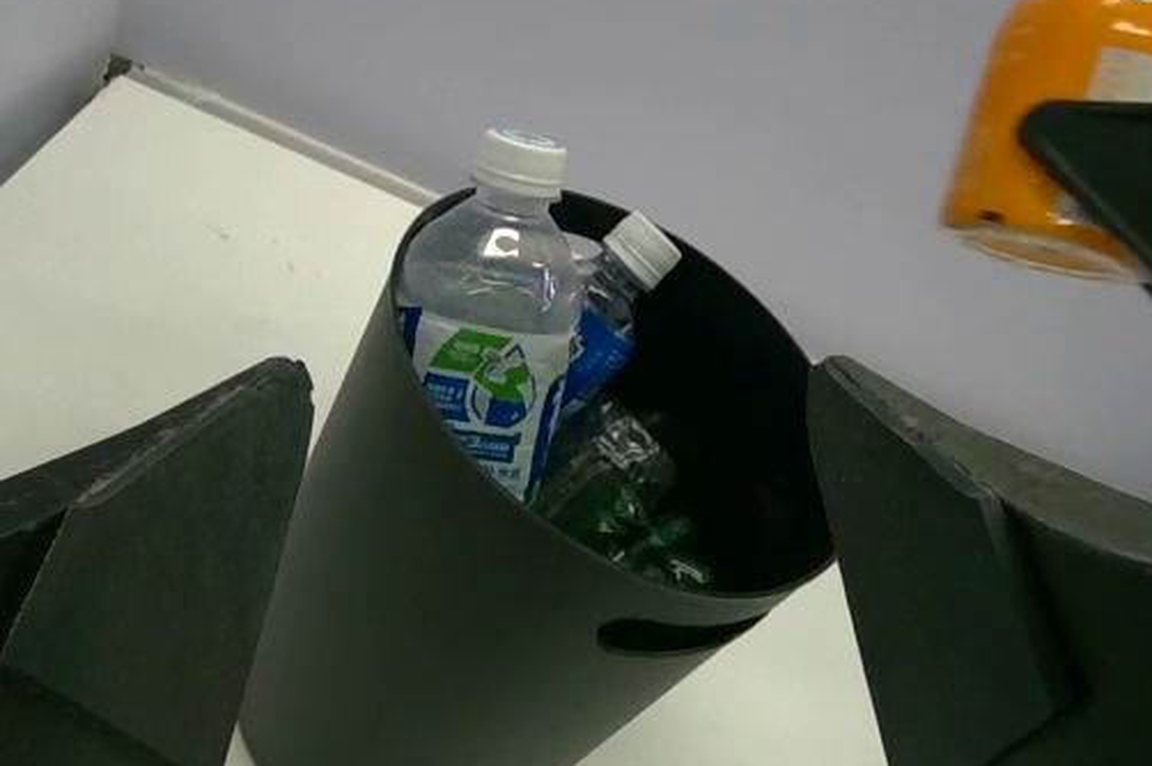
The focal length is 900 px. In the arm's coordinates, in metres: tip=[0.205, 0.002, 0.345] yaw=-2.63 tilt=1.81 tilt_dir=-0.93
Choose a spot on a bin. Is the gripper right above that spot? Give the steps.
Bin: at (453, 650)
Going straight down, the gripper lands: below the image
Error right in the image ≈ 0.042 m
Error up in the image ≈ 0.054 m
Image right, in the arm's axes = (cos(yaw), sin(yaw)) = (cos(-2.63), sin(-2.63)) = (-0.872, -0.490)
Image up, in the arm's axes = (-sin(yaw), cos(yaw)) = (0.490, -0.872)
Move = error right · image right + error up · image up = 0.042 · (-0.872, -0.490) + 0.054 · (0.490, -0.872) = (-0.010, -0.068) m
Target = tip + move = (0.205, 0.002) + (-0.010, -0.068) = (0.195, -0.066) m
Length of the move = √((-0.010)² + (-0.068)²) = 0.069 m
Lined up (within 0.02 m)? 0.069 ≥ 0.02, so no
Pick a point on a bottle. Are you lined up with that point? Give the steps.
Bottle: at (487, 294)
Going straight down, the gripper lands: below the image
Error right in the image ≈ 0.009 m
Error up in the image ≈ 0.123 m
Image right, in the arm's axes = (cos(yaw), sin(yaw)) = (cos(-2.63), sin(-2.63)) = (-0.872, -0.490)
Image up, in the arm's axes = (-sin(yaw), cos(yaw)) = (0.490, -0.872)
Move = error right · image right + error up · image up = 0.009 · (-0.872, -0.490) + 0.123 · (0.490, -0.872) = (0.052, -0.112) m
Target = tip + move = (0.205, 0.002) + (0.052, -0.112) = (0.257, -0.110) m
Length of the move = √(0.052² + (-0.112)²) = 0.123 m
Lined up (within 0.02 m)? 0.123 ≥ 0.02, so no
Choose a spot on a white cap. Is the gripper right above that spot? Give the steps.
White cap: at (645, 251)
Going straight down, the gripper lands: below the image
Error right in the image ≈ 0.077 m
Error up in the image ≈ 0.205 m
Image right, in the arm's axes = (cos(yaw), sin(yaw)) = (cos(-2.63), sin(-2.63)) = (-0.872, -0.490)
Image up, in the arm's axes = (-sin(yaw), cos(yaw)) = (0.490, -0.872)
Move = error right · image right + error up · image up = 0.077 · (-0.872, -0.490) + 0.205 · (0.490, -0.872) = (0.033, -0.216) m
Target = tip + move = (0.205, 0.002) + (0.033, -0.216) = (0.238, -0.214) m
Length of the move = √(0.033² + (-0.216)²) = 0.219 m
Lined up (within 0.02 m)? 0.219 ≥ 0.02, so no
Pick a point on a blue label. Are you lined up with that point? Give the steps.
Blue label: at (604, 352)
Going straight down, the gripper lands: below the image
Error right in the image ≈ 0.078 m
Error up in the image ≈ 0.180 m
Image right, in the arm's axes = (cos(yaw), sin(yaw)) = (cos(-2.63), sin(-2.63)) = (-0.872, -0.490)
Image up, in the arm's axes = (-sin(yaw), cos(yaw)) = (0.490, -0.872)
Move = error right · image right + error up · image up = 0.078 · (-0.872, -0.490) + 0.180 · (0.490, -0.872) = (0.020, -0.195) m
Target = tip + move = (0.205, 0.002) + (0.020, -0.195) = (0.225, -0.193) m
Length of the move = √(0.020² + (-0.195)²) = 0.196 m
Lined up (within 0.02 m)? 0.196 ≥ 0.02, so no
